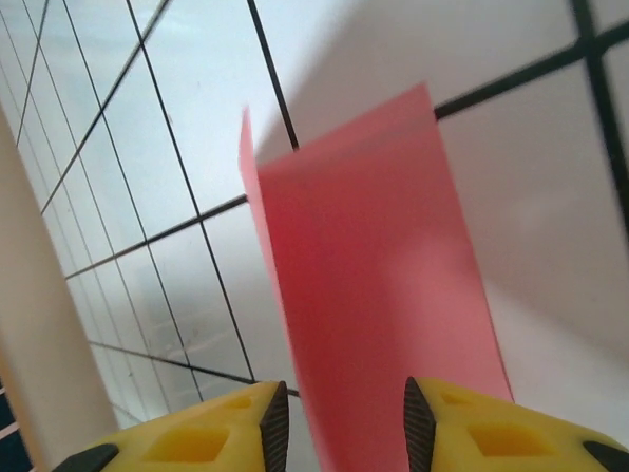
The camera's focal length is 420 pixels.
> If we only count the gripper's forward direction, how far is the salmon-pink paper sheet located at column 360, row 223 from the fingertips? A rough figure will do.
It's 7 cm.
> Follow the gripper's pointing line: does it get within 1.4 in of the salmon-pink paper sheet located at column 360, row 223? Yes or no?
yes
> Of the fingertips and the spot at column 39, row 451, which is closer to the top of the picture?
The fingertips are nearer the top of the picture than the spot at column 39, row 451.
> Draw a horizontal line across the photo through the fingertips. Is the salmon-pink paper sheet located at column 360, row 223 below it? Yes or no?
No.
